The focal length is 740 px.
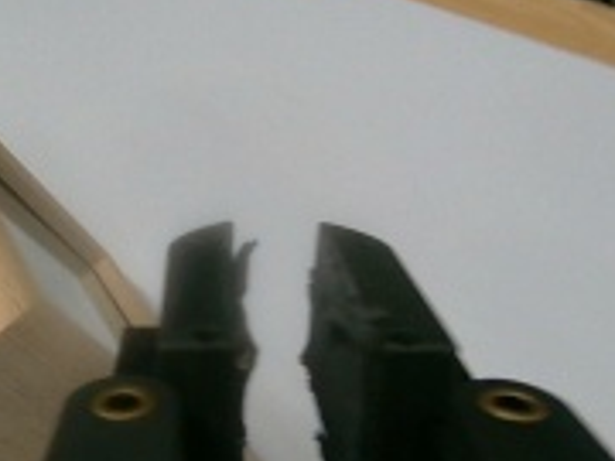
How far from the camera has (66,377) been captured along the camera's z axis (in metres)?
0.104

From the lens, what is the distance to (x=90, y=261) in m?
0.228

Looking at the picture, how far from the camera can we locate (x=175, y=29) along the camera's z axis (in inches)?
15.98

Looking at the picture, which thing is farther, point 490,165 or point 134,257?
point 490,165

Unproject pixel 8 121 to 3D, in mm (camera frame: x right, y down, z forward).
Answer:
(-143, -53, 340)

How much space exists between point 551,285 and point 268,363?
10.1cm

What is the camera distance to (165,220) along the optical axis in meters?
0.289

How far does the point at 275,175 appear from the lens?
309mm

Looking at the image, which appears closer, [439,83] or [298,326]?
[298,326]

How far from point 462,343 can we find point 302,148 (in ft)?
0.388

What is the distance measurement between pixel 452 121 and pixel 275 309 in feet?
0.435

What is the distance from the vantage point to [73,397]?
2.70 inches

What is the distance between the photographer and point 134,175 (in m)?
0.310

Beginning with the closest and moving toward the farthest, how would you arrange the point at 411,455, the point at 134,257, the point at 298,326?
the point at 411,455
the point at 298,326
the point at 134,257

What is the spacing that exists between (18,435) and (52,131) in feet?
0.848

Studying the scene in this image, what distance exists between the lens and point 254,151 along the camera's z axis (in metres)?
0.321

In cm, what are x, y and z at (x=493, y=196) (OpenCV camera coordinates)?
(7.0, -1.3, 29.9)

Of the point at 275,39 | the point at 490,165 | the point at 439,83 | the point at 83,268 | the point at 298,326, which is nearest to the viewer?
the point at 83,268

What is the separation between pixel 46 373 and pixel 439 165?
9.24 inches

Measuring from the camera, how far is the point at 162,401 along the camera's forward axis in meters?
0.069

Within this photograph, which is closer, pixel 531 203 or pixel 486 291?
pixel 486 291

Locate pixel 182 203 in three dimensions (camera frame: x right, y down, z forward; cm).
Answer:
(-5.1, -1.1, 29.7)
